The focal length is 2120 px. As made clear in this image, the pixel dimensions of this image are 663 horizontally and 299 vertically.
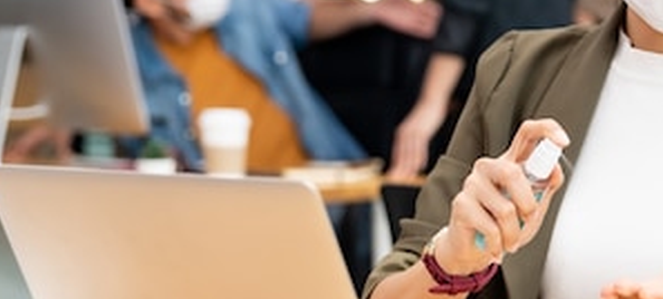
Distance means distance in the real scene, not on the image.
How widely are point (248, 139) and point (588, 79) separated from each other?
246 cm

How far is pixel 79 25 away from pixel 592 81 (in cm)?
210

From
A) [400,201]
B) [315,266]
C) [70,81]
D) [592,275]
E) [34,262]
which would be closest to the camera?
[315,266]

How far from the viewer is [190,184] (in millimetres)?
1343

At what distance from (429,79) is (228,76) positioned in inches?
17.8

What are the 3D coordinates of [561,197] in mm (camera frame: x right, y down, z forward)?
(203, 42, 1863)

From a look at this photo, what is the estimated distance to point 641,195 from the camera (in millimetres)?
1831

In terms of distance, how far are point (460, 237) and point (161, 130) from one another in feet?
8.58

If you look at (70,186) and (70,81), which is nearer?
(70,186)

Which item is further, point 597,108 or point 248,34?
point 248,34

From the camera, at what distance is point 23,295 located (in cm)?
414

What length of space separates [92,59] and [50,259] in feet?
7.80

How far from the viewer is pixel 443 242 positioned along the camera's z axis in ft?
5.47

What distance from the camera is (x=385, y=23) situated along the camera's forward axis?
4375mm

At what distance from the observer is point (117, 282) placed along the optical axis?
4.77 ft

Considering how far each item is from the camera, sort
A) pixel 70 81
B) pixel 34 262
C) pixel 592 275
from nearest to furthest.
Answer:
pixel 34 262
pixel 592 275
pixel 70 81

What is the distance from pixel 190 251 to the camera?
1371mm

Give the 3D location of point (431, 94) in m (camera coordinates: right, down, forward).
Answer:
(0.19, -0.10, 4.00)

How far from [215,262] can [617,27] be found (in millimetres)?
667

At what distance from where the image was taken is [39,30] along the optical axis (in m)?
3.96

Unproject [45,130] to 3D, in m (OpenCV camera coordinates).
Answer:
(-0.55, -0.04, 4.08)

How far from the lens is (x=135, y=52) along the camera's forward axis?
422cm

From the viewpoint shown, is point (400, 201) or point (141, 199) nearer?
point (141, 199)
